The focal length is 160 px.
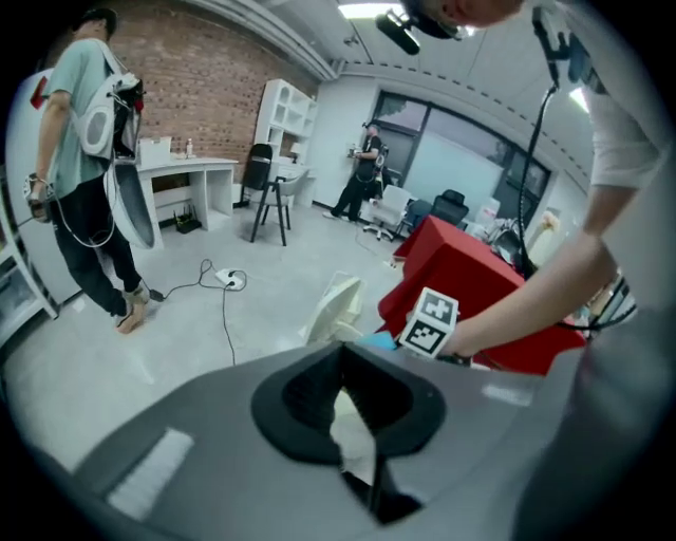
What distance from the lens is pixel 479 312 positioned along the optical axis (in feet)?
1.14

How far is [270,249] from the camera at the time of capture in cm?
148.4

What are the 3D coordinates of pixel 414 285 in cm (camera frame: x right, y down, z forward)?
(19.7, 5.6, 40.0)

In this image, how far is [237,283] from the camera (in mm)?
1019

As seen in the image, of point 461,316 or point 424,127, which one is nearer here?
point 461,316

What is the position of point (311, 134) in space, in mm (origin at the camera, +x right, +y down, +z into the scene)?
(-527, -2366, 2415)

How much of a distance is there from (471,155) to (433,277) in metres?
3.37

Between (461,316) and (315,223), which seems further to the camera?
(315,223)

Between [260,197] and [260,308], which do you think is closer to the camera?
[260,308]

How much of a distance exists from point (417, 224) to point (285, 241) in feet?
6.10

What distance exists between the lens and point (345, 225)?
264.3 centimetres

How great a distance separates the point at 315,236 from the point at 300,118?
2036 millimetres

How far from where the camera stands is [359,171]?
2331 mm

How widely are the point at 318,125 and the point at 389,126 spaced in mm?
1336

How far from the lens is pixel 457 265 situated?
13.37 inches

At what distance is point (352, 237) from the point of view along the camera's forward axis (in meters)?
2.29

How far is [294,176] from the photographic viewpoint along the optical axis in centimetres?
214.7
